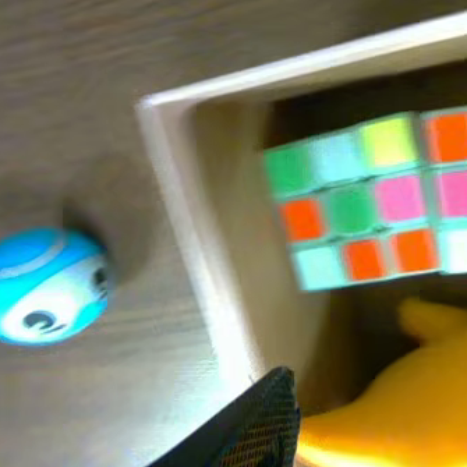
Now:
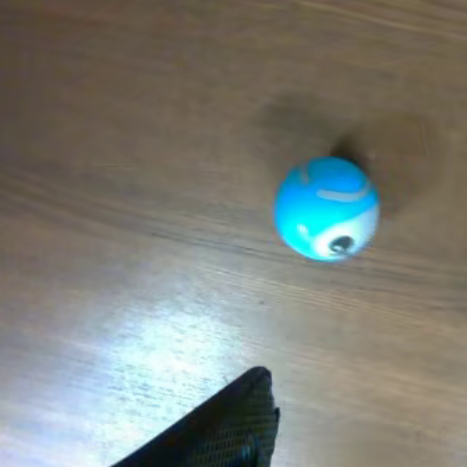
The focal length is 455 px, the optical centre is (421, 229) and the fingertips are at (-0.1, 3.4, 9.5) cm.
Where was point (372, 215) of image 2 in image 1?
[79, 276]
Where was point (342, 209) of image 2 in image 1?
[23, 283]
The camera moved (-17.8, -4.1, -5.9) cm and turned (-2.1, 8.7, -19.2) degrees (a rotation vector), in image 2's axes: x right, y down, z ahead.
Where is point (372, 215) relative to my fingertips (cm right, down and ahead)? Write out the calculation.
Same point in image 1: (79, 276)
Lens distortion: small
With the camera's turn undone = (79, 276) rotated by (2.1, -8.7, 19.2) degrees = (-37, 121)
Disparity in x = -37 − 372 = -409 px
Pixels from centre = -37 − 421 = -458 px
Depth = (focal length × move right − pixels from centre × move ahead) ÷ disparity = (455 × (-17.8) − (-458) × (-5.9)) ÷ (-409) = (-8099 − 2702.2) ÷ (-409) = -10801.2 ÷ (-409) = 26.4 cm
Right of the camera = (x − centre x) × depth ÷ focal length = (372 − 421) × 26.4 ÷ 455 = -2.8 cm
Down from the camera = (y − centre y) × depth ÷ focal length = (215 − 229) × 26.4 ÷ 455 = -0.8 cm
From the fingertips = (right, down, depth) − fingertips = (-2.8, -0.8, 26.4) − (-0.1, 3.4, 9.5) = (-2.7, -4.2, 16.9) cm
Between the fingers? no
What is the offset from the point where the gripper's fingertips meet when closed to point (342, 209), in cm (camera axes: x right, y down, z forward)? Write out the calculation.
Same point in image 1: (23, 283)
Lens distortion: small
With the camera's turn undone = (23, 283) rotated by (2.1, -8.7, 19.2) degrees = (-111, 105)
Disparity in x = -111 − 342 = -453 px
Pixels from centre = -111 − 421 = -532 px
Depth = (focal length × move right − pixels from centre × move ahead) ÷ disparity = (455 × (-17.8) − (-532) × (-5.9)) ÷ (-453) = (-8099 − 3138.8) ÷ (-453) = -11237.8 ÷ (-453) = 24.8 cm
Right of the camera = (x − centre x) × depth ÷ focal length = (342 − 421) × 24.8 ÷ 455 = -4.3 cm
Down from the camera = (y − centre y) × depth ÷ focal length = (209 − 229) × 24.8 ÷ 455 = -1.1 cm
From the fingertips = (right, down, depth) − fingertips = (-4.3, -1.1, 24.8) − (-0.1, 3.4, 9.5) = (-4.2, -4.5, 15.3) cm
Between the fingers? no
